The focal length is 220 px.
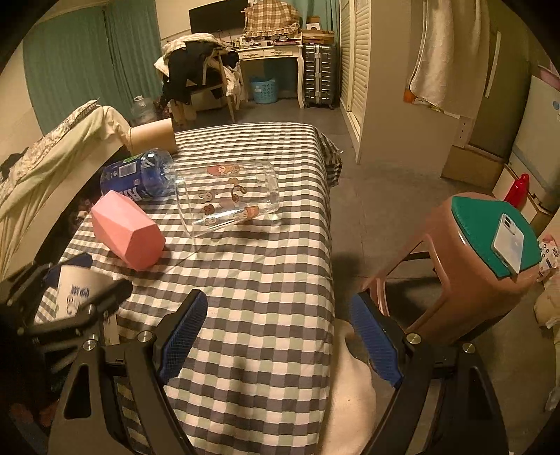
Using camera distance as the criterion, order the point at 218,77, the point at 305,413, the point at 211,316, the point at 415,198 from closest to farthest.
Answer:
the point at 305,413
the point at 211,316
the point at 415,198
the point at 218,77

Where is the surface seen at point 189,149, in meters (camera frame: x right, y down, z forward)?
(-0.175, -0.167, 0.369)

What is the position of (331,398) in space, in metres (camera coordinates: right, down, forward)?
(0.047, 0.148, 0.150)

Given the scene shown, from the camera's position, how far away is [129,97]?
7.525ft

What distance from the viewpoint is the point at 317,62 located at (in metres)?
1.529

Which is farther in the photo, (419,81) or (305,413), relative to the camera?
(419,81)

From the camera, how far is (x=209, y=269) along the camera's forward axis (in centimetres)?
19.2

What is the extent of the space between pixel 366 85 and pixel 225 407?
120.2cm

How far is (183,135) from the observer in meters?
0.423

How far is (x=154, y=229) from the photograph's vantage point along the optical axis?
0.185 meters

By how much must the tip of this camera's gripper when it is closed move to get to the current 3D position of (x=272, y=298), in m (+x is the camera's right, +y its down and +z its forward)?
(-0.006, 0.014, 0.039)

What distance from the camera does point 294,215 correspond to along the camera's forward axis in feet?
0.747

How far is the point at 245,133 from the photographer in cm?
38.9

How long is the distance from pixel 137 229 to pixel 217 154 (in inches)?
8.77

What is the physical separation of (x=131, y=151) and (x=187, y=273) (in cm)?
27.9

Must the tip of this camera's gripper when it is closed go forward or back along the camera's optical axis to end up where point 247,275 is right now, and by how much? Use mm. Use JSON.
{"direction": "forward", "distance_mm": 55}

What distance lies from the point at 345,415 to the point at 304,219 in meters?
0.201

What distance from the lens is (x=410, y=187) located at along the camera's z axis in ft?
3.407

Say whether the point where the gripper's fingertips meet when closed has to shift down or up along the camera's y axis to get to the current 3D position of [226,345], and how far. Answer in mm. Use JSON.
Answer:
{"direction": "down", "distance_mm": 47}

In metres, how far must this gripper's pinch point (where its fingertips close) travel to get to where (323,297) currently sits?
0.057

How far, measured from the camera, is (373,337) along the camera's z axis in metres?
0.083

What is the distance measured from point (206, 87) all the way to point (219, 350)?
74.15 inches

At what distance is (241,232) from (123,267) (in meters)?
0.147

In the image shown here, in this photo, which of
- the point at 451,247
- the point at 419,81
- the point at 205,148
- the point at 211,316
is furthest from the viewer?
the point at 419,81

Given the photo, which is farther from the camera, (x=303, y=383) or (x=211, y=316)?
(x=211, y=316)

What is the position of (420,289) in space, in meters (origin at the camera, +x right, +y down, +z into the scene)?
(0.526, 0.204, 0.664)
